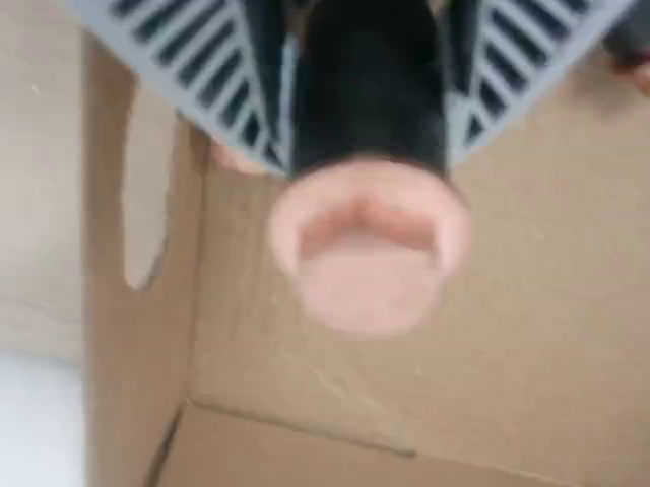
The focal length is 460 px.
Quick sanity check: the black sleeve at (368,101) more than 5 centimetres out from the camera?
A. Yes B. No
A. Yes
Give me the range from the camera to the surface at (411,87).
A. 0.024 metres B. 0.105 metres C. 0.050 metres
B. 0.105 metres
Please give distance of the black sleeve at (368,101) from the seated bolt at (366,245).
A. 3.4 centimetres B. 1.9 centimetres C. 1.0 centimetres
A. 3.4 centimetres
